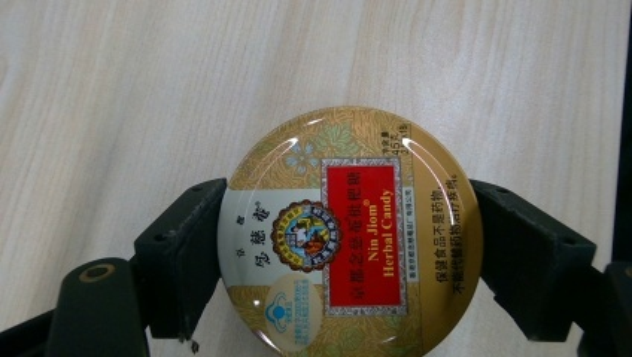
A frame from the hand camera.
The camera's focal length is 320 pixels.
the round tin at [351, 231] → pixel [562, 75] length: 4.3 inches
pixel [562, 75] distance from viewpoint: 4.8 inches
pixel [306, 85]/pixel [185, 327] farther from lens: pixel [306, 85]
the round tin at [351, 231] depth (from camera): 3.0 inches
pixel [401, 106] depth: 4.7 inches
